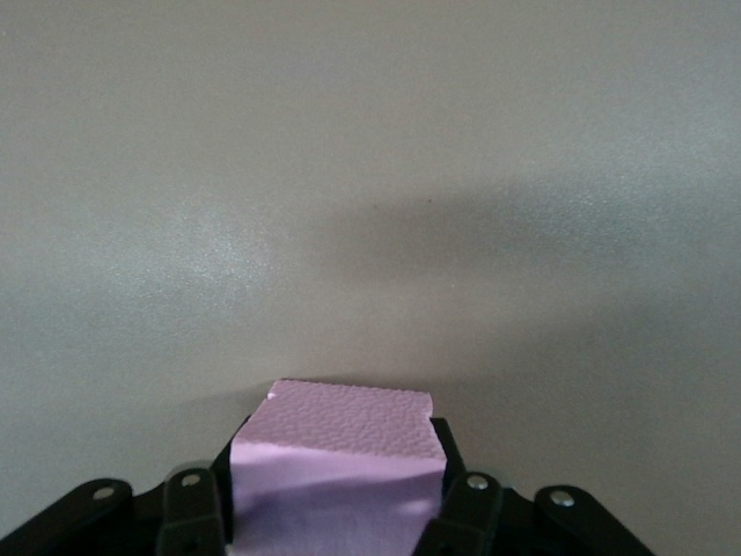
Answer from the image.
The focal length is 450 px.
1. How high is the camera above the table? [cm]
Approximately 17.1 cm
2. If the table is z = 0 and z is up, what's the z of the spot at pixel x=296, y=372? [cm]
Approximately 0.0 cm
